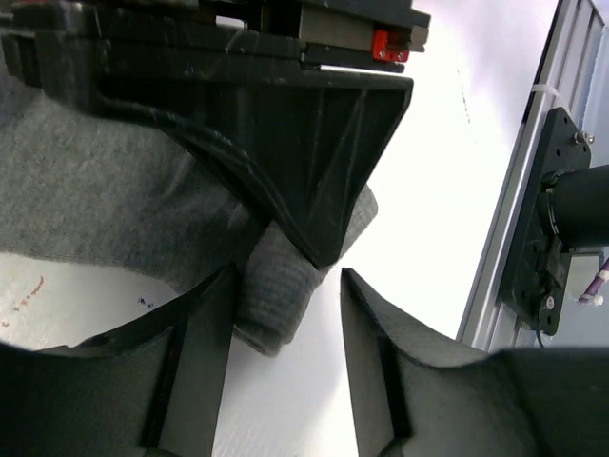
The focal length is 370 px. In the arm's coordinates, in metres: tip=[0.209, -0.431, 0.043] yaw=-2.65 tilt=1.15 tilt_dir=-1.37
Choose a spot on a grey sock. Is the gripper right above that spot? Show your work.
Grey sock: pixel (282, 280)
Where the gripper would land: (288, 275)
Gap right in the picture ≈ -0.004 m
Gap up in the picture ≈ -0.003 m
Picture right, in the arm's axes = (cos(yaw), sin(yaw)) = (cos(-2.65), sin(-2.65)) = (-0.882, -0.472)
Picture up, in the arm's axes = (-sin(yaw), cos(yaw)) = (0.472, -0.882)
Move = gap right · picture right + gap up · picture up = -0.004 · (-0.882, -0.472) + (-0.003) · (0.472, -0.882) = (0.002, 0.005) m
New position = tip + move = (0.209, -0.431) + (0.002, 0.005) = (0.211, -0.426) m
Distance to move = √(0.002² + 0.005²) = 0.005 m
Lined up (within 0.02 m)? 0.005 < 0.02, so yes
